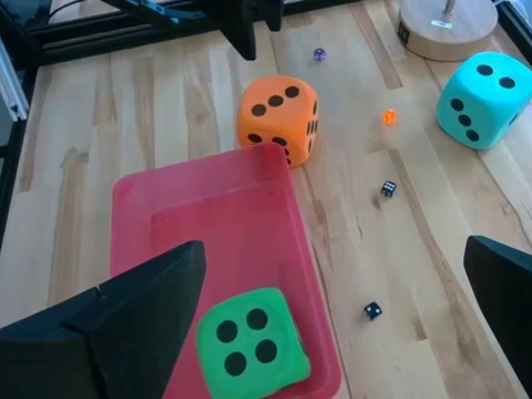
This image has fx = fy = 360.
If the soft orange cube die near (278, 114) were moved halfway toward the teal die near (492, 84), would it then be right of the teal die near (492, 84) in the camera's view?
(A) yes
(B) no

B

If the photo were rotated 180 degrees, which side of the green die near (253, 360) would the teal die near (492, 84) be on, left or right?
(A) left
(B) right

A

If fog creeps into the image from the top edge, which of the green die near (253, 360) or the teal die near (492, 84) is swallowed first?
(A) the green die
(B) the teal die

B

